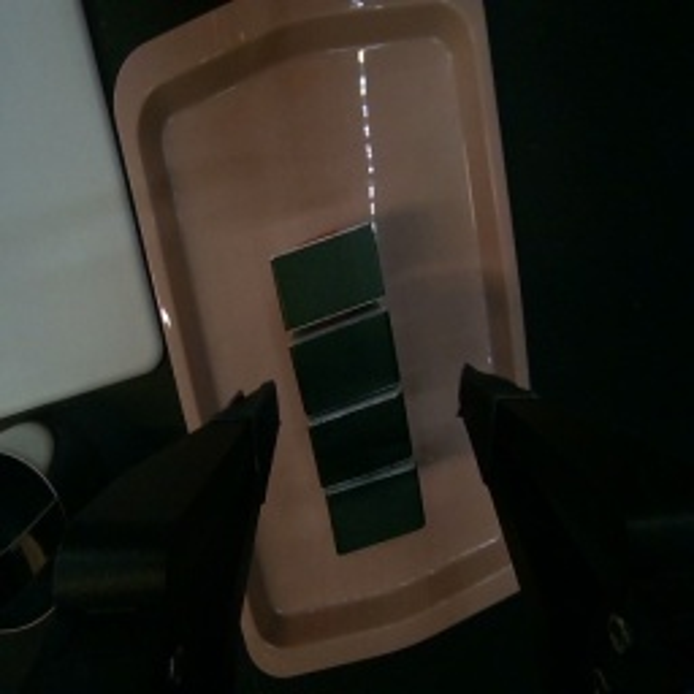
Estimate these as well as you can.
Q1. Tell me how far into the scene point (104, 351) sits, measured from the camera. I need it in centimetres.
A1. 18.5 cm.

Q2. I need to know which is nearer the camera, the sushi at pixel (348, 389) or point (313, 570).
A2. The sushi at pixel (348, 389) is closer.

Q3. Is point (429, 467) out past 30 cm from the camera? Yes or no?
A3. No

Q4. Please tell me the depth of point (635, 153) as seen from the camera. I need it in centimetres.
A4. The camera is 19.9 cm from point (635, 153).

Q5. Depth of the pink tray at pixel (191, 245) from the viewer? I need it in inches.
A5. It's about 7.3 in away.

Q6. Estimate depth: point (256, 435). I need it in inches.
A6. About 4.6 in.

